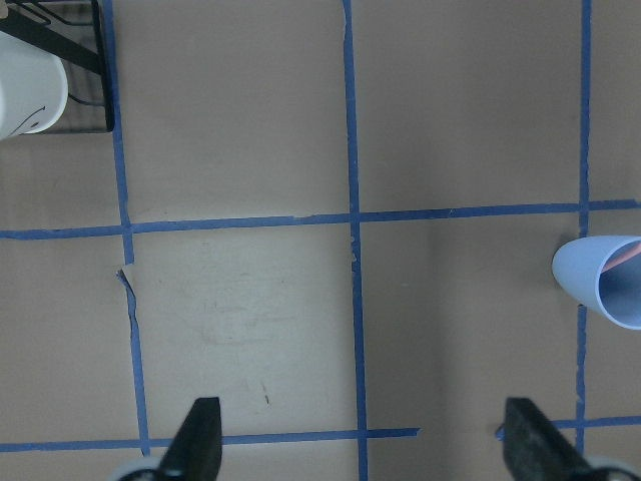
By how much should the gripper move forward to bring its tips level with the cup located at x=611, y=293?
About 31 centimeters along the axis.
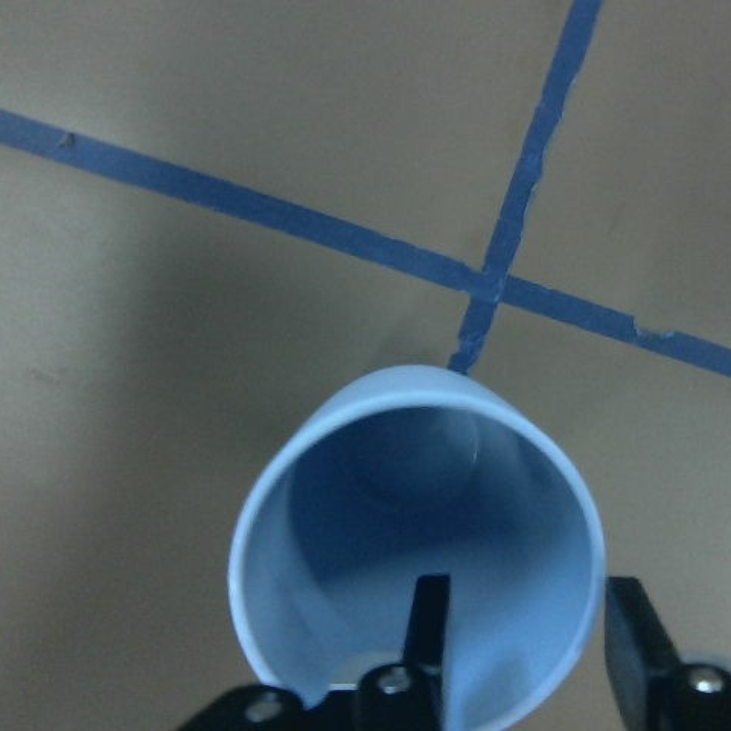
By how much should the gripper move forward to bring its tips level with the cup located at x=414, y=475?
About 9 centimeters along the axis.
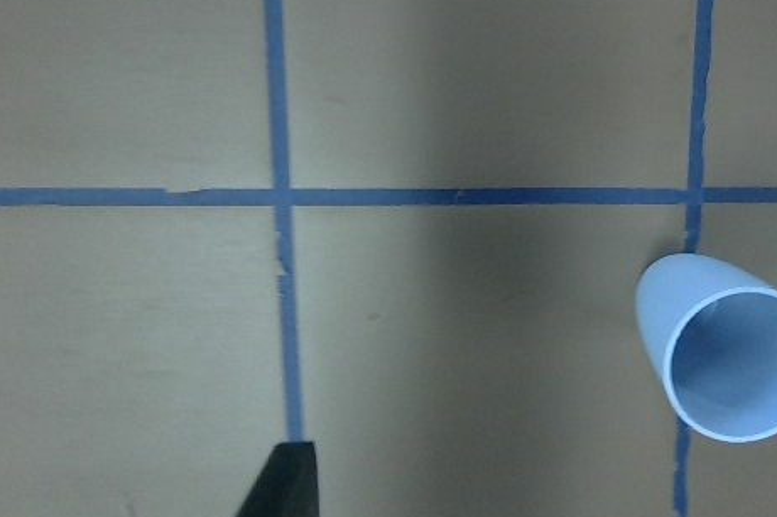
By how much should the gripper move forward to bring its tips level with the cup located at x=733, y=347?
About 28 centimeters along the axis.
